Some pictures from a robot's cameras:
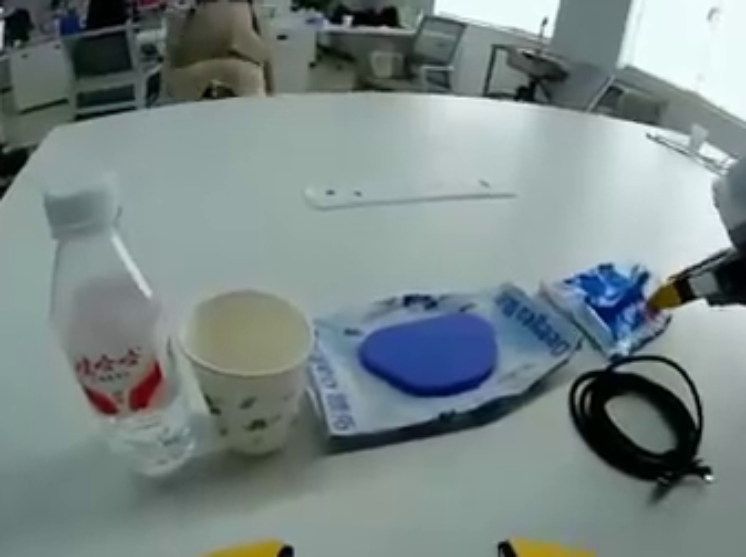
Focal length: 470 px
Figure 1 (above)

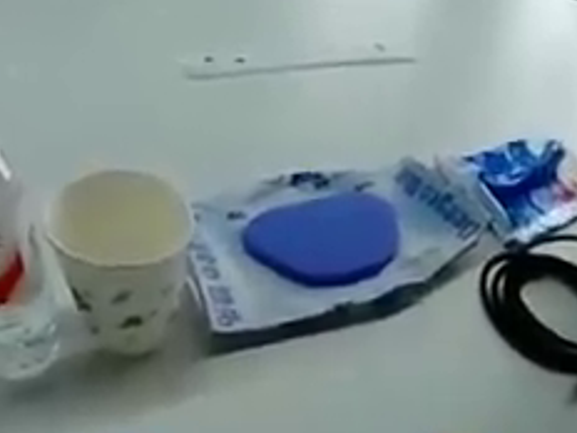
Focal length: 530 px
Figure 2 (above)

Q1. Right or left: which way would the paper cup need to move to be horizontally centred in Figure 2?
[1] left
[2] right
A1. 2

